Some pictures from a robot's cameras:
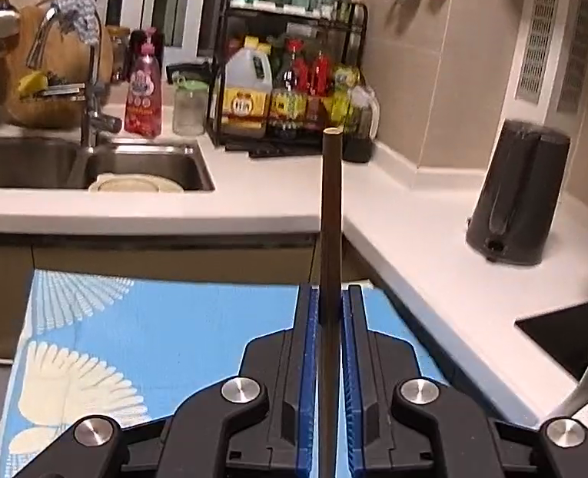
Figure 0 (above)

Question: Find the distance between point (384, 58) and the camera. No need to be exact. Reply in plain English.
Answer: The z-distance from the camera to point (384, 58) is 115 centimetres.

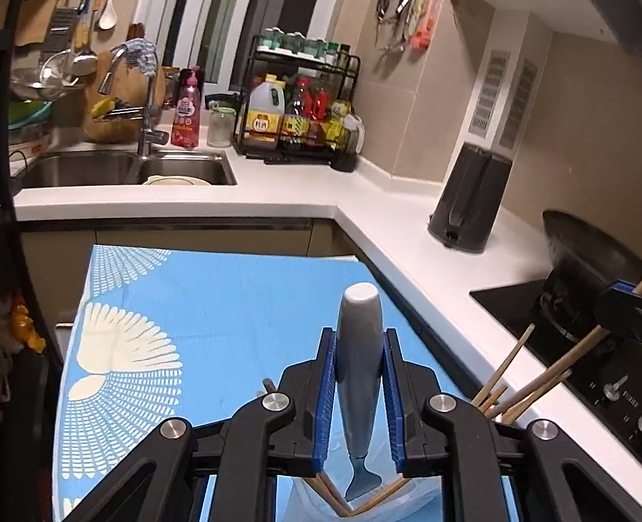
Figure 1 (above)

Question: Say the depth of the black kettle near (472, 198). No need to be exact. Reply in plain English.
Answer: The z-distance from the camera to the black kettle near (472, 198) is 68 centimetres.

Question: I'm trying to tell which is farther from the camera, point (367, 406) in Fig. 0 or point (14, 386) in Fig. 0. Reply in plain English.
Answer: Comparing how far point (367, 406) in Fig. 0 and point (14, 386) in Fig. 0 are from the camera, the farther is point (14, 386) in Fig. 0.

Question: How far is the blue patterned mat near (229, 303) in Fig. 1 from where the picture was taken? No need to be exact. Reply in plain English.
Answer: The camera sees the blue patterned mat near (229, 303) in Fig. 1 at a depth of 50 centimetres.

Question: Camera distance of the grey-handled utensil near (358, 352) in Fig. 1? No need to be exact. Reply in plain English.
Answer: Seen from the camera, the grey-handled utensil near (358, 352) in Fig. 1 lies at a depth of 10 centimetres.

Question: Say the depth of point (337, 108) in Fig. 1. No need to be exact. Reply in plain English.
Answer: From the lens, point (337, 108) in Fig. 1 is about 115 centimetres away.

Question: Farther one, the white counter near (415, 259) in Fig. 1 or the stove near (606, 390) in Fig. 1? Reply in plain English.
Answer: Of the pair the white counter near (415, 259) in Fig. 1 and the stove near (606, 390) in Fig. 1, the one farther out is the white counter.

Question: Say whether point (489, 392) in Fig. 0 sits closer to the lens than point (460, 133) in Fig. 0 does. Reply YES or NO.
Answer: YES

